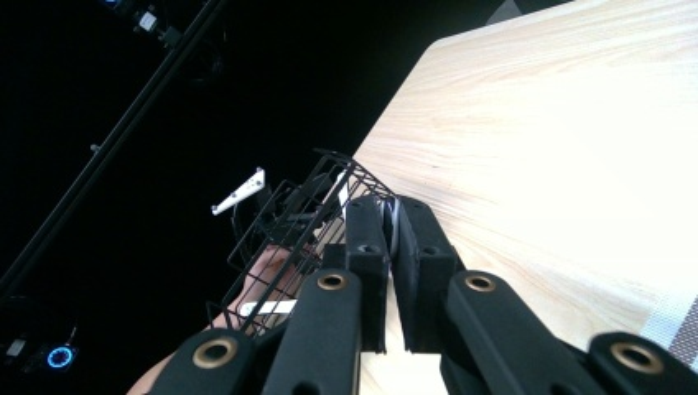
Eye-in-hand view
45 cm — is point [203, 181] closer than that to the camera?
no
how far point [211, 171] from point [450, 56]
80.8 cm
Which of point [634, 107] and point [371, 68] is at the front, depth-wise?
point [634, 107]
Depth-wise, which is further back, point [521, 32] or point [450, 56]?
point [450, 56]
